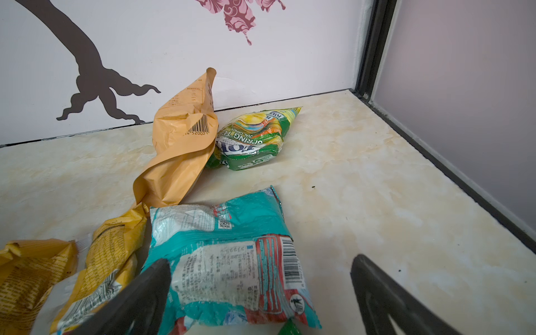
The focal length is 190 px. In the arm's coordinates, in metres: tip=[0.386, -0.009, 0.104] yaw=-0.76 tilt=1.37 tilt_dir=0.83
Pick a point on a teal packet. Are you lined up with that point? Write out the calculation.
Teal packet: at (226, 246)
Going straight down, the gripper lands at: (268, 304)
Gap right in the picture ~ -0.029 m
Gap up in the picture ~ 0.032 m
Picture right, in the arm's axes = (cos(yaw), sin(yaw)) = (cos(-0.76), sin(-0.76)) = (0.725, -0.689)
Picture up, in the arm's axes = (-sin(yaw), cos(yaw)) = (0.689, 0.725)
Move = gap right * picture right + gap up * picture up = -0.029 * (0.725, -0.689) + 0.032 * (0.689, 0.725) = (0.001, 0.043) m
Target = tip + move = (0.386, -0.009) + (0.001, 0.043) = (0.387, 0.034) m
Distance to move = sqrt(0.001**2 + 0.043**2) = 0.043 m
Lined up (within 0.02 m)? 0.043 >= 0.02, so no
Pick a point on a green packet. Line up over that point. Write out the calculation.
Green packet: at (250, 138)
Going straight down, the gripper lands at: (268, 304)
Gap right in the picture ~ -0.016 m
Gap up in the picture ~ 0.181 m
Picture right, in the arm's axes = (cos(yaw), sin(yaw)) = (cos(-0.76), sin(-0.76)) = (0.725, -0.689)
Picture up, in the arm's axes = (-sin(yaw), cos(yaw)) = (0.689, 0.725)
Move = gap right * picture right + gap up * picture up = -0.016 * (0.725, -0.689) + 0.181 * (0.689, 0.725) = (0.113, 0.142) m
Target = tip + move = (0.386, -0.009) + (0.113, 0.142) = (0.499, 0.133) m
Distance to move = sqrt(0.113**2 + 0.142**2) = 0.181 m
Lined up before moving (within 0.02 m)? 0.181 >= 0.02, so no
